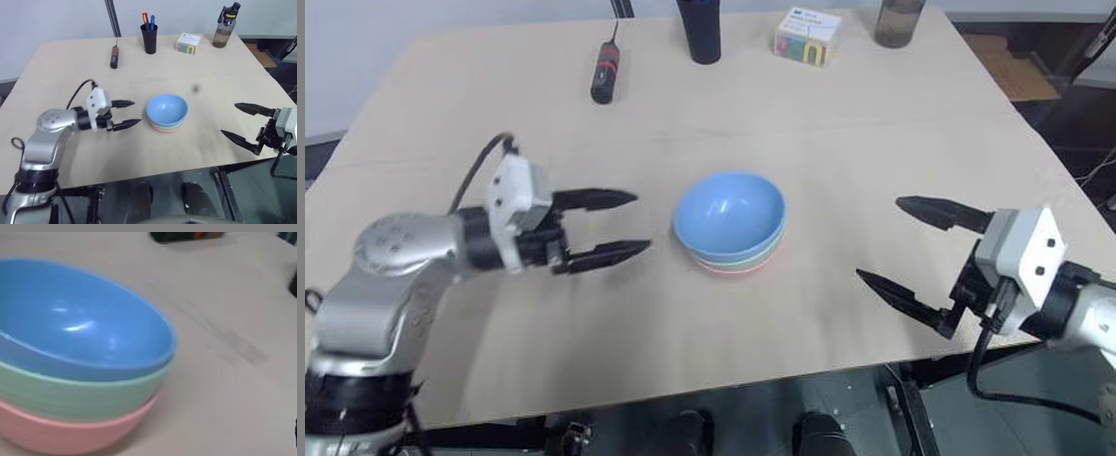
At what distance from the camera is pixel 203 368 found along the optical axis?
1.347 feet

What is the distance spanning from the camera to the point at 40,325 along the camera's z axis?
0.33 metres

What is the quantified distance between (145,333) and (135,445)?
0.263ft

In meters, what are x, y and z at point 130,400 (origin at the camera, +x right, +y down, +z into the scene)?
(-0.011, 0.033, 0.255)

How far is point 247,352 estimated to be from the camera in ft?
1.50

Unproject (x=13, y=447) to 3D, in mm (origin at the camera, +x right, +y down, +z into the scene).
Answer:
(-86, 66, 268)

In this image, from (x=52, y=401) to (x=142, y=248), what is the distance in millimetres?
393

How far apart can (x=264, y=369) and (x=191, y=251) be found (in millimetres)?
250

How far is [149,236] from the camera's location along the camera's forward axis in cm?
62.9

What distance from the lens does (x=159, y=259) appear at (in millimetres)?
578

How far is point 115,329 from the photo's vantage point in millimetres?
333

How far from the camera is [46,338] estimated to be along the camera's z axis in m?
0.33

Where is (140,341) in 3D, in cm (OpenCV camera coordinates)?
(-0.6, -0.1, 32.2)

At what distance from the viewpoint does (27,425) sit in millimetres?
241

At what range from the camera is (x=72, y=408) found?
0.24 metres
